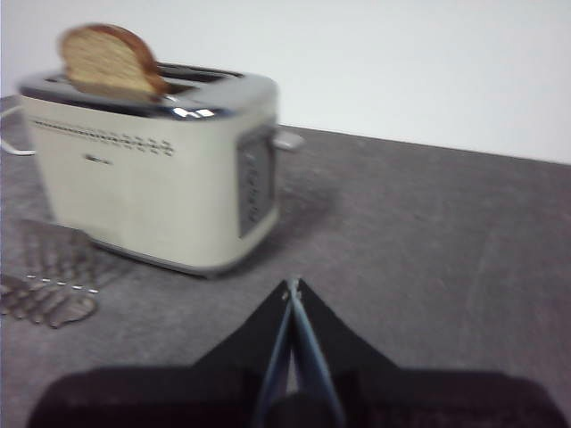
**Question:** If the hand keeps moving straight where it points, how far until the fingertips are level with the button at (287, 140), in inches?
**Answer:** approx. 11.4 in

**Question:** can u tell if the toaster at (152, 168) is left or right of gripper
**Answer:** left

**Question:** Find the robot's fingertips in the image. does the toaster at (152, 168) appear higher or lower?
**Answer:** higher

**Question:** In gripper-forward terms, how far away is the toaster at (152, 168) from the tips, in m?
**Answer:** approx. 0.238 m

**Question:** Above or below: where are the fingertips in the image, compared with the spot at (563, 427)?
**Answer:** above

